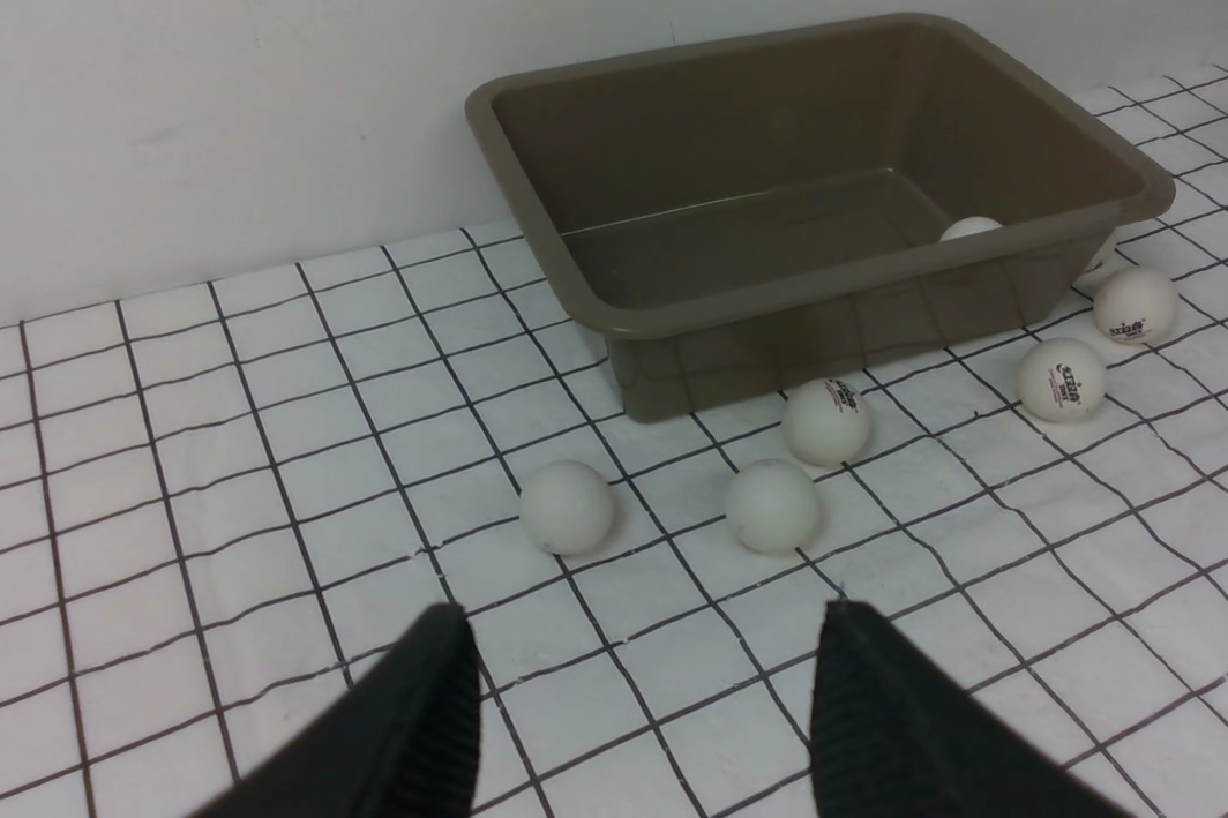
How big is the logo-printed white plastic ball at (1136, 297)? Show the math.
Physical size: about 3.9 cm
Endpoints: (1136, 267), (1136, 343)
Apparent size = 343 - 267 = 76 px
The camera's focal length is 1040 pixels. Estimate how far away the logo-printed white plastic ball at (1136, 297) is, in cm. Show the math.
Distance from the camera = focal length * physical size / apparent size = 1040 * 3.9 / 76 = 53.4 cm
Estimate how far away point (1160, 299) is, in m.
0.534
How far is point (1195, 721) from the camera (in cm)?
39.6
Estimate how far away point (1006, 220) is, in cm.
59.4
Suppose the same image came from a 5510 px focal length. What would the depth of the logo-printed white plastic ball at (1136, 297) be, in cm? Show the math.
Distance from the camera = focal length * physical size / apparent size = 5510 * 3.9 / 76 = 282.8 cm
